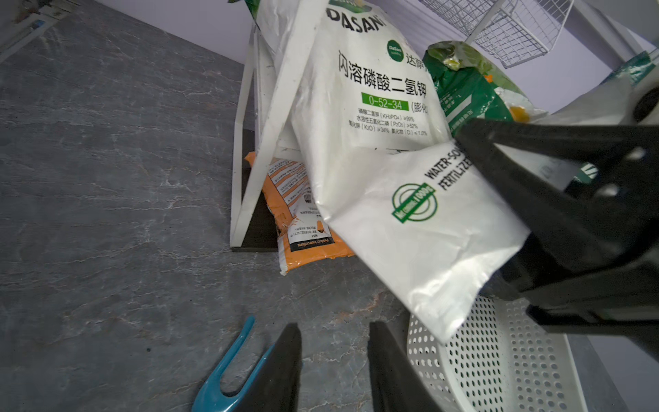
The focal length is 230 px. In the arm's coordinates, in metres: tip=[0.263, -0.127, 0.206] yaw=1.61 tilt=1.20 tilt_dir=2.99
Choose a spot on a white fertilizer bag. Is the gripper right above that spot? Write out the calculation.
White fertilizer bag: at (413, 208)
Spot straight below the gripper: (244, 377)
Error right in the picture ≈ 0.018 m
Error up in the picture ≈ 0.038 m
Picture right, in the arm's axes = (cos(yaw), sin(yaw)) = (cos(1.61), sin(1.61)) = (-0.039, 0.999)
Picture up, in the arm's axes = (-sin(yaw), cos(yaw)) = (-0.999, -0.039)
Move = error right × picture right + error up × picture up = 0.018 × (-0.039, 0.999) + 0.038 × (-0.999, -0.039) = (-0.039, 0.016) m
New position = tip + move = (0.263, -0.127) + (-0.039, 0.016) = (0.224, -0.111) m
Distance to move = √((-0.039)² + 0.016²) = 0.042 m
Lined up (within 0.02 m)? 0.042 ≥ 0.02, so no
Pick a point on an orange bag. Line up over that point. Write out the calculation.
Orange bag: at (307, 242)
Spot straight below the gripper: (244, 377)
Error right in the picture ≈ 0.028 m
Error up in the picture ≈ 0.109 m
Picture right, in the arm's axes = (cos(yaw), sin(yaw)) = (cos(1.61), sin(1.61)) = (-0.039, 0.999)
Picture up, in the arm's axes = (-sin(yaw), cos(yaw)) = (-0.999, -0.039)
Move = error right × picture right + error up × picture up = 0.028 × (-0.039, 0.999) + 0.109 × (-0.999, -0.039) = (-0.110, 0.024) m
New position = tip + move = (0.263, -0.127) + (-0.110, 0.024) = (0.153, -0.103) m
Distance to move = √((-0.110)² + 0.024²) = 0.113 m
Lined up before moving (within 0.02 m)? 0.113 ≥ 0.02, so no
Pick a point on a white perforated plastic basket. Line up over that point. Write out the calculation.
White perforated plastic basket: at (502, 366)
Spot straight below the gripper: (244, 377)
Error right in the picture ≈ 0.400 m
Error up in the picture ≈ 0.024 m
Picture right, in the arm's axes = (cos(yaw), sin(yaw)) = (cos(1.61), sin(1.61)) = (-0.039, 0.999)
Picture up, in the arm's axes = (-sin(yaw), cos(yaw)) = (-0.999, -0.039)
Move = error right × picture right + error up × picture up = 0.400 × (-0.039, 0.999) + 0.024 × (-0.999, -0.039) = (-0.040, 0.399) m
New position = tip + move = (0.263, -0.127) + (-0.040, 0.399) = (0.223, 0.272) m
Distance to move = √((-0.040)² + 0.399²) = 0.401 m
Lined up before moving (within 0.02 m)? 0.401 ≥ 0.02, so no
